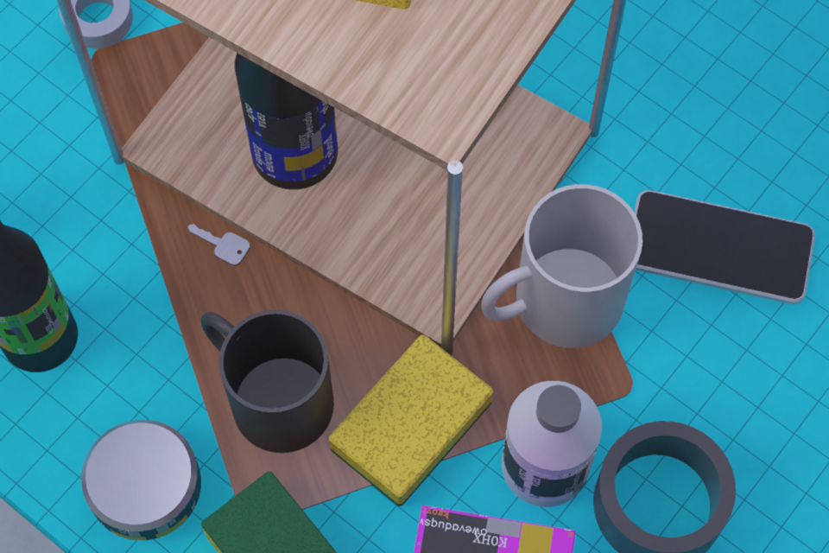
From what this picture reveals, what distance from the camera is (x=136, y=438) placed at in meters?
1.250

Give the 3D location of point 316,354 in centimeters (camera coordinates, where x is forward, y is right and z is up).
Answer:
(126.1, -7.3, -5.8)

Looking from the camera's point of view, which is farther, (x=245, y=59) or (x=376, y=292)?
(x=376, y=292)

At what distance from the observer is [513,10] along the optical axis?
3.495 feet

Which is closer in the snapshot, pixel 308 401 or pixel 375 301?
pixel 308 401

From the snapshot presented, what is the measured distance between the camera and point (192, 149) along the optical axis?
1.369 meters

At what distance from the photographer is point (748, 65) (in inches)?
55.68

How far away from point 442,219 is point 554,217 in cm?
10.6

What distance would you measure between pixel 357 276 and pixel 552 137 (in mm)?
199

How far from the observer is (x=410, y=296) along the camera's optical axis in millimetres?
1318

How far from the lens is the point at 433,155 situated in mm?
1025

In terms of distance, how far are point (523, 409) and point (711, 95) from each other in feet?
1.215

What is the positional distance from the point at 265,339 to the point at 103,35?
318mm

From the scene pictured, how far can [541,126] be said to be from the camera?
137.7 centimetres

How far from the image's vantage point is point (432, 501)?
1.267m

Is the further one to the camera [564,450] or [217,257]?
[217,257]

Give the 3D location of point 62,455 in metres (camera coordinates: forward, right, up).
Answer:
(1.281, -0.266, -0.135)
